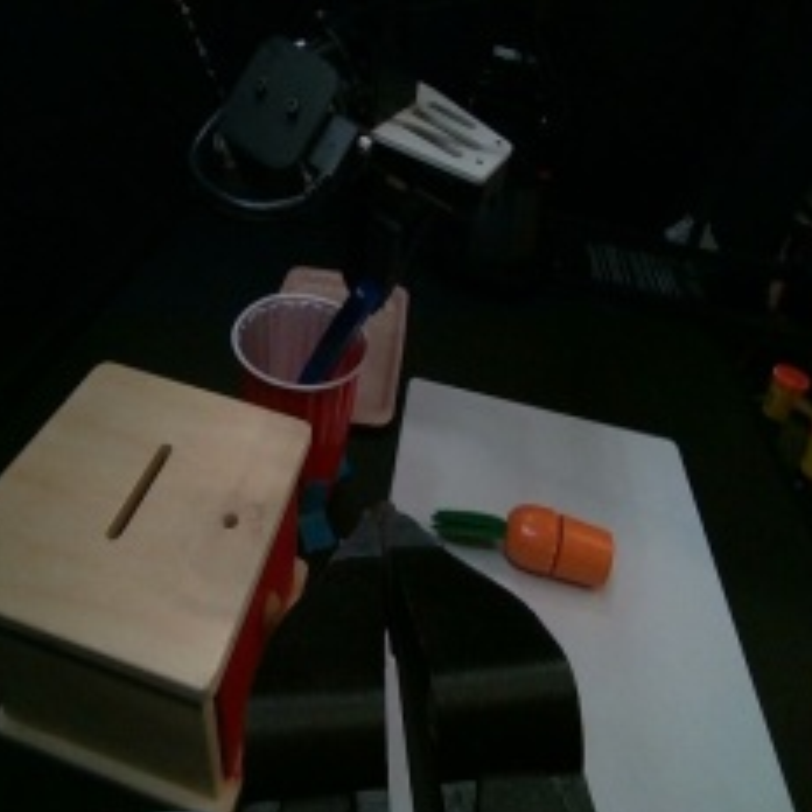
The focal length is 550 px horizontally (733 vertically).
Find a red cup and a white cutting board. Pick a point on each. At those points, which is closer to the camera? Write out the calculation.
Red cup: at (271, 341), depth ≈ 45.3 cm
White cutting board: at (680, 757), depth ≈ 36.9 cm
Comparison: 36.9 < 45.3
Closer to the camera: white cutting board
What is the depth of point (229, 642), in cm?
26.0
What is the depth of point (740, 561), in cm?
50.1
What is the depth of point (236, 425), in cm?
34.4
